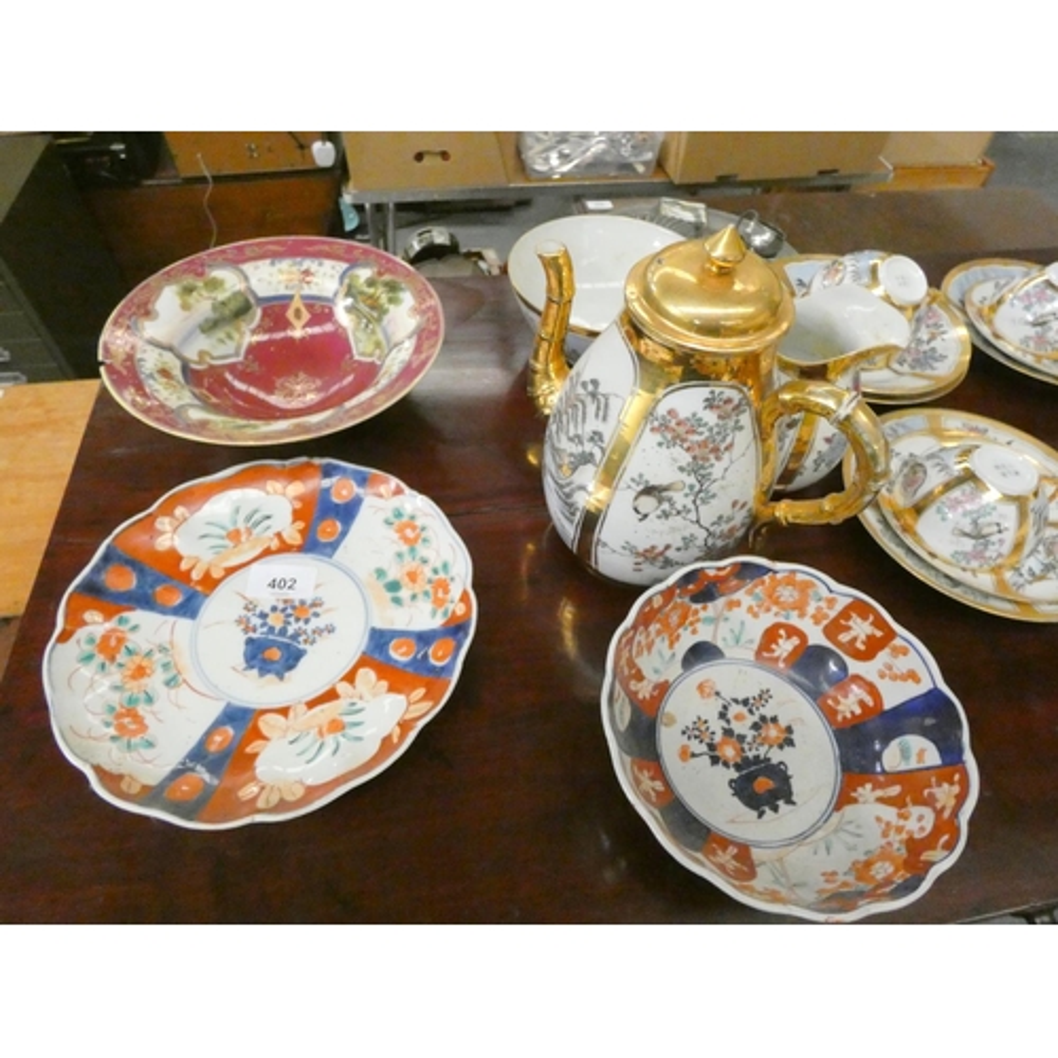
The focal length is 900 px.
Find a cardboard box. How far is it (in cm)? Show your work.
Pixel: (769, 155)
Edges: (661, 157), (881, 151)
Size in pixels = sqrt((881 - 661)^2 + (157 - 151)^2) = 220 px
Real size ≈ 26.8 cm
Distance from the camera = focal length * real size / size in pixels = 900 * 26.8 / 220 = 109.6 cm
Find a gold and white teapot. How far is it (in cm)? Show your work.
Pixel: (682, 415)
Edges: (665, 576), (695, 242)
Size in pixels = sqrt((695 - 665)^2 + (576 - 242)^2) = 335 px
Real size ≈ 17.3 cm
Distance from the camera = focal length * real size / size in pixels = 900 * 17.3 / 335 = 46.5 cm
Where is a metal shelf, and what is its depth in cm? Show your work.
Pixel: (572, 187)
Edges: (352, 204), (889, 174)
Size in pixels = sqrt((889 - 352)^2 + (204 - 174)^2) = 538 px
Real size ≈ 69.1 cm
Distance from the camera = focal length * real size / size in pixels = 900 * 69.1 / 538 = 115.6 cm
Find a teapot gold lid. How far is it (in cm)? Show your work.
Pixel: (709, 297)
Edges: (625, 288), (792, 303)
Size in pixels = sqrt((792 - 625)^2 + (303 - 288)^2) = 168 px
Real size ≈ 8.2 cm
Distance from the camera = focal length * real size / size in pixels = 900 * 8.2 / 168 = 43.9 cm
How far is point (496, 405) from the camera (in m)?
0.635
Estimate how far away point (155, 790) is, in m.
0.471
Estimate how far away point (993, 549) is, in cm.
53.0
